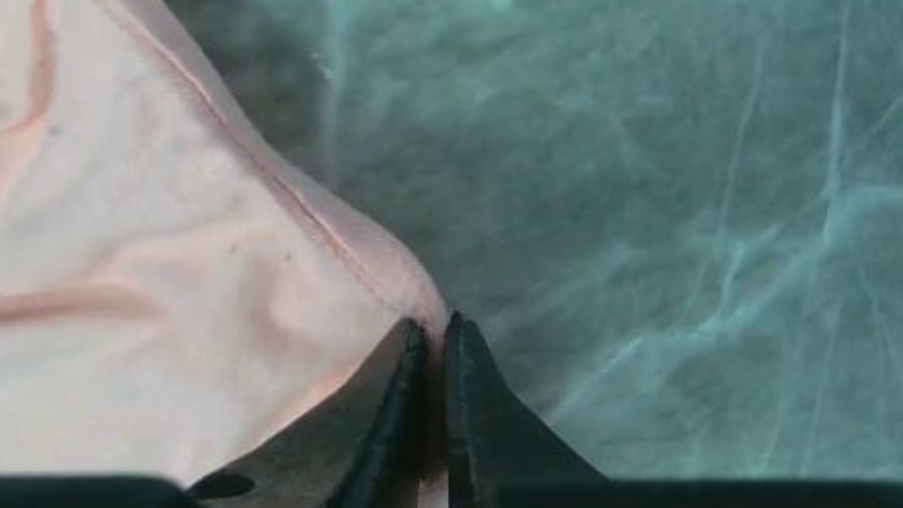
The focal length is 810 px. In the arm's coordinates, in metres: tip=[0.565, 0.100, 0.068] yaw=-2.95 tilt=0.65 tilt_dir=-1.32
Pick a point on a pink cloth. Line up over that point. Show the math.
Pink cloth: pixel (62, 266)
Going straight down, the gripper lands at: (455, 266)
Offset right in the picture ≈ -0.089 m
Offset up in the picture ≈ 0.004 m
Picture right, in the arm's axes = (cos(yaw), sin(yaw)) = (cos(-2.95), sin(-2.95)) = (-0.982, -0.190)
Picture up, in the arm's axes = (-sin(yaw), cos(yaw)) = (0.190, -0.982)
Move = offset right * picture right + offset up * picture up = -0.089 * (-0.982, -0.190) + 0.004 * (0.190, -0.982) = (0.088, 0.013) m
Target = tip + move = (0.565, 0.100) + (0.088, 0.013) = (0.653, 0.113) m
Length of the move = sqrt(0.088^2 + 0.013^2) = 0.089 m
Lined up already (within 0.02 m)? 0.089 >= 0.02, so no
